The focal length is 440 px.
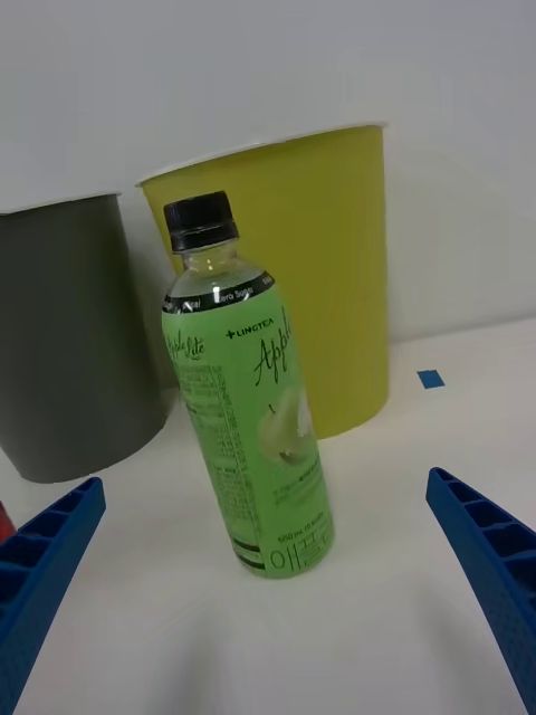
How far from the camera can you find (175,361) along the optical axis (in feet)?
0.679

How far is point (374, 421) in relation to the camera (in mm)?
378

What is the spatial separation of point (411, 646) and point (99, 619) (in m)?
0.170

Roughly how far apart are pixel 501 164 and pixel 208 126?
30.0 centimetres

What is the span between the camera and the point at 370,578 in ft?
0.772

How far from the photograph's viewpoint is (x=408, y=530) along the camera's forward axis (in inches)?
10.24

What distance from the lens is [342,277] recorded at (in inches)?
12.67

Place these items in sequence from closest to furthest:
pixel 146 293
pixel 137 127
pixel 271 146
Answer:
pixel 271 146 < pixel 137 127 < pixel 146 293

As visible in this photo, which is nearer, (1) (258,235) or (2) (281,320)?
(2) (281,320)

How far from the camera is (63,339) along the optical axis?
1.155ft

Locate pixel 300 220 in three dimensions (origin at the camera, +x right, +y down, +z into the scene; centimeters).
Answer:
(2.3, -9.3, 29.4)

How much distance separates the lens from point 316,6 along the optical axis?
1.302 ft

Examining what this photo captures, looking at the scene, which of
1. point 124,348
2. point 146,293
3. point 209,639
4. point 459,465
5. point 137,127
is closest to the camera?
point 209,639

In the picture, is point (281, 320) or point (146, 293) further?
point (146, 293)

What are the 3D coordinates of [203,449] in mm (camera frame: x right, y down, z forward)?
(-33, 48, 229)

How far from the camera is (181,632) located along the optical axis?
0.229m

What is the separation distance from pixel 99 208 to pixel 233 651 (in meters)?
0.327

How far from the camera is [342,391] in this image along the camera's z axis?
357mm

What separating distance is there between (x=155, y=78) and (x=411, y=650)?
496 millimetres

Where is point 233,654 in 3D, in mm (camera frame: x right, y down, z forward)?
(-16, 145, 212)

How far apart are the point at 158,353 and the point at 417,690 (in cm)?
43.6

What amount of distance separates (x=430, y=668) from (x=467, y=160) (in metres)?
0.442

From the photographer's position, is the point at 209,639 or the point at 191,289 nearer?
the point at 191,289
